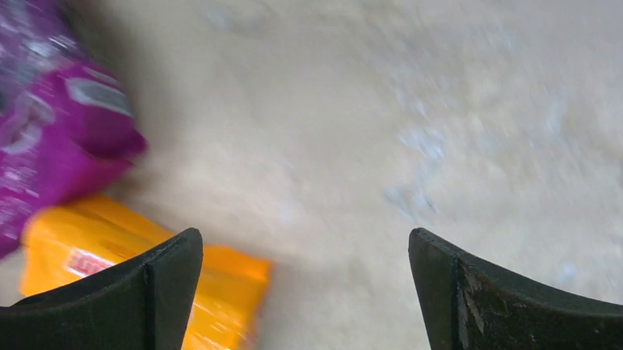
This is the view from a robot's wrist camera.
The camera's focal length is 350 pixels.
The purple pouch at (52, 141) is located 5.9 in from the end effector's fingertips.
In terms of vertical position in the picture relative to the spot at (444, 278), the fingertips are further up.
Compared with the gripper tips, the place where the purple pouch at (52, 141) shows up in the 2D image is higher.
